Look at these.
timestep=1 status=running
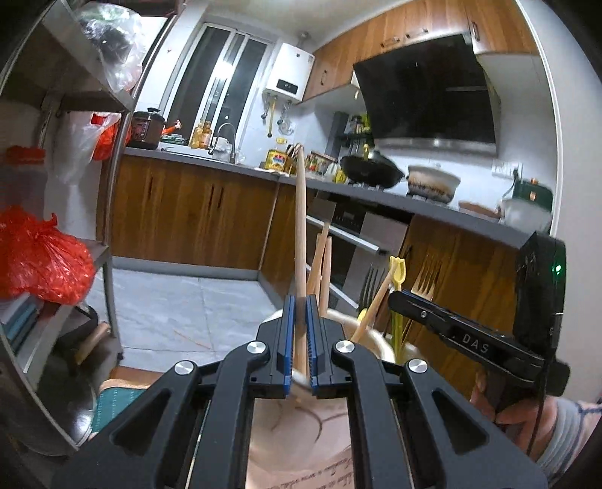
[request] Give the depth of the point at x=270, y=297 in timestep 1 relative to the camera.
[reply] Around 4.9 feet
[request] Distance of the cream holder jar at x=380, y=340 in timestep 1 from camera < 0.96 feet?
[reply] Yep
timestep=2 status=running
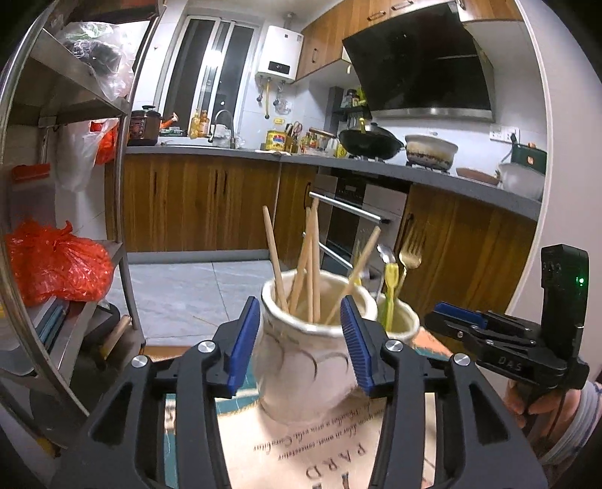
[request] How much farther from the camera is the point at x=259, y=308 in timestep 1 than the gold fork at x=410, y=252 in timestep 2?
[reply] 3.6 feet
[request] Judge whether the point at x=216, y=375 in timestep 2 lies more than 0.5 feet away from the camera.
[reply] Nope
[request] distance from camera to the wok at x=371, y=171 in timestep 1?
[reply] Around 3.6 feet
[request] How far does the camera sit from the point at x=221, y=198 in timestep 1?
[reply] Around 4.6 feet
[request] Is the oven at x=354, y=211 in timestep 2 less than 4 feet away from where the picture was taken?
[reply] Yep
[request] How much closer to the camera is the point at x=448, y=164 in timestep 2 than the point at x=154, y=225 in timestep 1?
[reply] 1.6 feet
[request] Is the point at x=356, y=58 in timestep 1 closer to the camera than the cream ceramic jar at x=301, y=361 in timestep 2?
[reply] Nope
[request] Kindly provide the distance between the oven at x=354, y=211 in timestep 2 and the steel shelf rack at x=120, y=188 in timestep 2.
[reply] Around 2.6 feet
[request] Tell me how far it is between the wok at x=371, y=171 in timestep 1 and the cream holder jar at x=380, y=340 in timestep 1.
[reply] Around 3.6 feet
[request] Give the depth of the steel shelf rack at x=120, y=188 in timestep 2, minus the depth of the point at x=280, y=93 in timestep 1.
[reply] -3.7 feet
